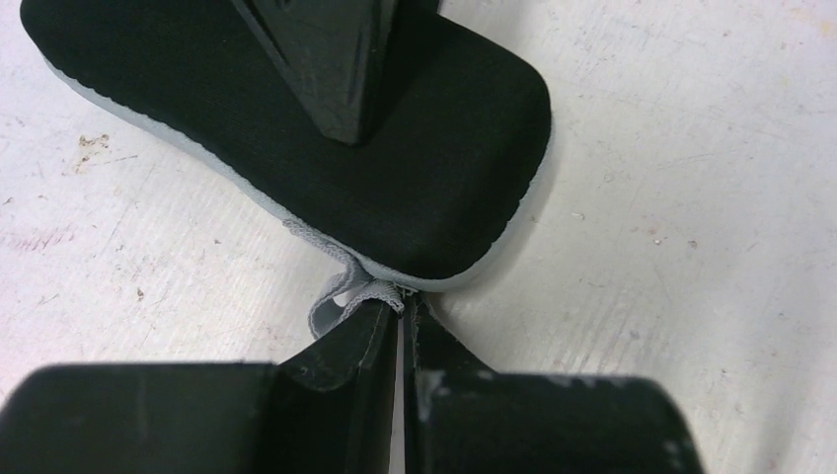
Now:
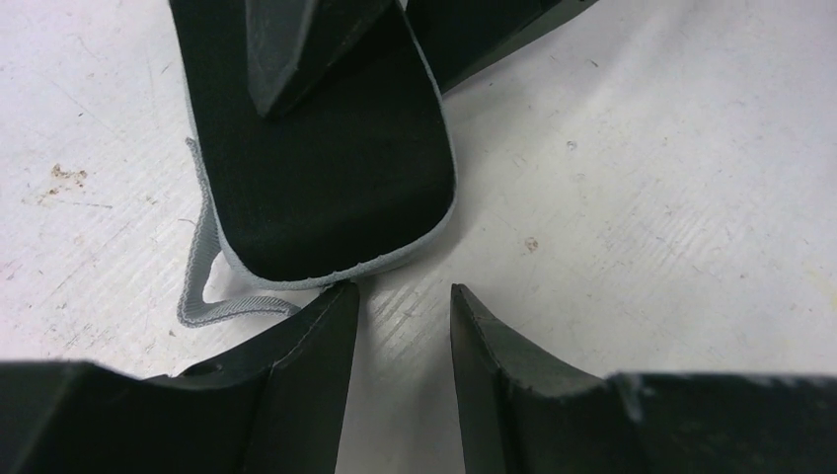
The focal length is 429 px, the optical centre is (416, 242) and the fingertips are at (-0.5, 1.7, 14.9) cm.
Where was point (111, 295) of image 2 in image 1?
[157, 227]
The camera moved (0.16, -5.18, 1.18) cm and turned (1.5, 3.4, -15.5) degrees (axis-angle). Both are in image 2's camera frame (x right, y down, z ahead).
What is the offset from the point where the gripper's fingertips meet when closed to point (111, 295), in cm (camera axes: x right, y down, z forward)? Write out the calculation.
Same point in image 1: (157, 227)
Lens distortion: small
Corrected for the turn = (157, 227) rotated by (-1.5, -3.4, 15.5) degrees = (135, 163)
Disparity in y = 163 - 295 = -132 px
Pixels from centre = 163 - 242 = -79 px
Depth = (focal length * move down - pixels from centre * move ahead) / disparity = (429 * (-5.18) - (-79) * 1.18) / (-132) = (-2222.22 - (-93.22)) / (-132) = -2129 / (-132) = 16.1 cm
Right of the camera ≈ -11.6 cm
Down from the camera ≈ 2.0 cm
From the fingertips = (right, down, depth) - fingertips = (-11.6, 2.0, 16.1) - (-0.5, 1.7, 14.9) = (-11.1, 0.3, 1.2) cm
Between the fingers? no
